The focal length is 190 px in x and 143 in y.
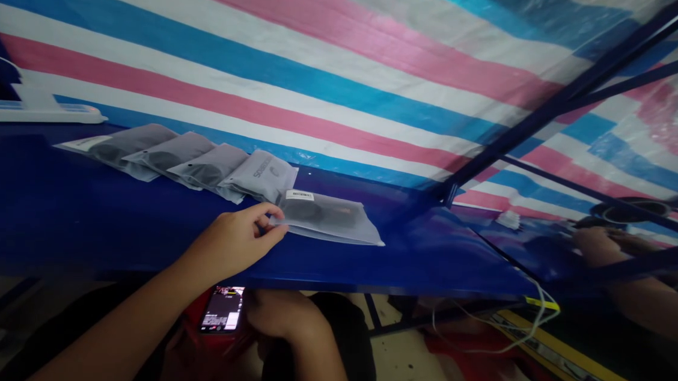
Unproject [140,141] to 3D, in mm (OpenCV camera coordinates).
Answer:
(-347, -114, 272)

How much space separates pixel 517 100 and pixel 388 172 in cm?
36.1

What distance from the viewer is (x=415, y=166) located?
2.093 ft

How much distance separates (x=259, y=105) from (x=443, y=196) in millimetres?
685

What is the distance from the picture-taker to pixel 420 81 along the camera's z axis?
0.440 metres

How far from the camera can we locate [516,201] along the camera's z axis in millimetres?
886

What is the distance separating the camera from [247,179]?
297mm

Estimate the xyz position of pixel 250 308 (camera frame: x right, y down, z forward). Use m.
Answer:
(-0.126, 0.218, 0.263)

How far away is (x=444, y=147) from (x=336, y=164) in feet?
1.099

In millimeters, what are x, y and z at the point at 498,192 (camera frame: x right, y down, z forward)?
(603, 4, 838)

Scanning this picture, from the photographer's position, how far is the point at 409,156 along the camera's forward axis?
599mm

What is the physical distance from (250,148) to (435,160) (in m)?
0.555

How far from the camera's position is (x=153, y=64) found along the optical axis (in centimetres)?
32.2

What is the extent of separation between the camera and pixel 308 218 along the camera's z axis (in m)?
0.299

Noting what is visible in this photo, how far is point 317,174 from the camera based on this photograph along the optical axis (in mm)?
653

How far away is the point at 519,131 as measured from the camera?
555 millimetres

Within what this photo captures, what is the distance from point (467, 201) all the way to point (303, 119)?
0.763 m

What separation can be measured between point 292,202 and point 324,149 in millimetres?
315
